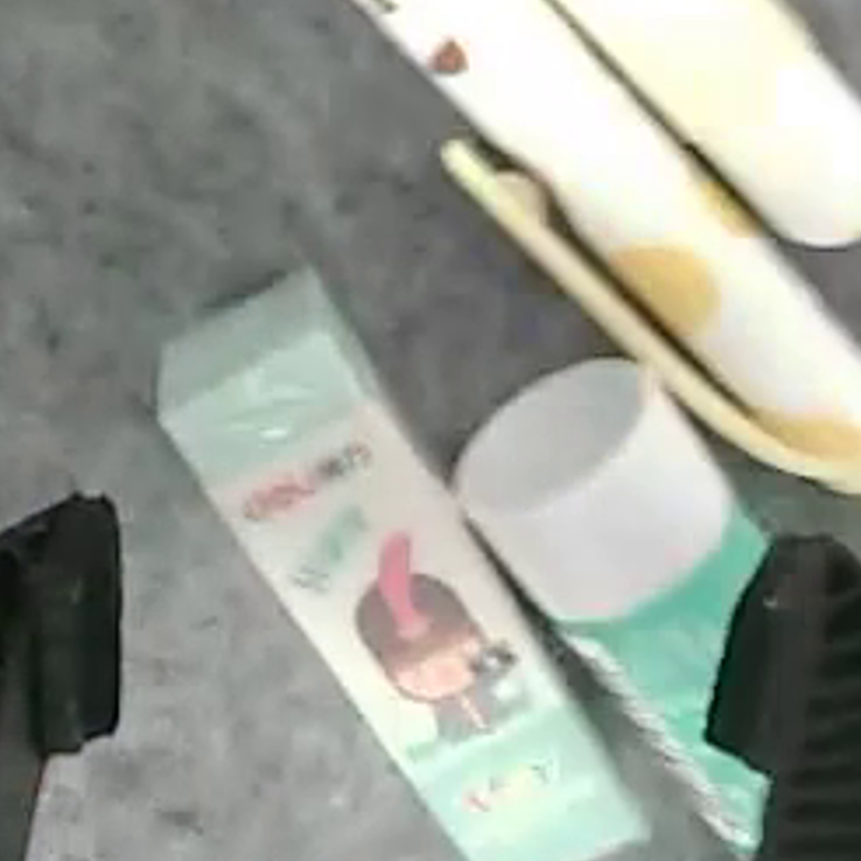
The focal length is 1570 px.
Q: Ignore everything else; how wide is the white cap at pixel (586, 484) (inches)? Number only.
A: 0.8
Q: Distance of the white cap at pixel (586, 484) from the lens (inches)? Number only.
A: 5.2
